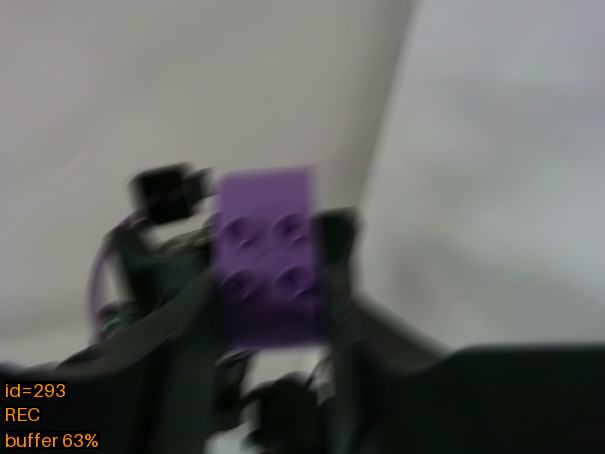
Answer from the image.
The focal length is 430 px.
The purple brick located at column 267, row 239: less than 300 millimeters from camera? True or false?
true
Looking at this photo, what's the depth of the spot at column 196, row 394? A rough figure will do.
96 millimeters
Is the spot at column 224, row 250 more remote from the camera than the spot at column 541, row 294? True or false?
false
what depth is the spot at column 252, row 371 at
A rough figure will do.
846 millimeters
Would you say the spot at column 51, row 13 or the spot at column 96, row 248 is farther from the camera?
the spot at column 96, row 248
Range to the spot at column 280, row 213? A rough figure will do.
132 millimeters
